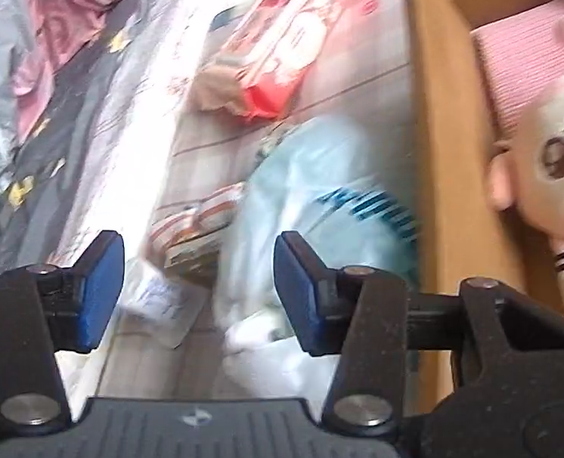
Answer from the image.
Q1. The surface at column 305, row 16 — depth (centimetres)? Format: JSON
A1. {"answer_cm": 54.8}

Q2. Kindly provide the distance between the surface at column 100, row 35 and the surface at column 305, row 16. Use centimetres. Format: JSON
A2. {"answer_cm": 72.7}

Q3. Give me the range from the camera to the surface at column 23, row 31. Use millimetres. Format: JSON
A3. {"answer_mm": 961}

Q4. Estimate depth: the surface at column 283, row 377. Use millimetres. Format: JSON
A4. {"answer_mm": 265}

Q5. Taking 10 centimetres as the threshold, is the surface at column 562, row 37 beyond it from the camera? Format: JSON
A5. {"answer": true}

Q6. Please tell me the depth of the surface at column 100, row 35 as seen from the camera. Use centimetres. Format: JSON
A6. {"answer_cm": 111.4}

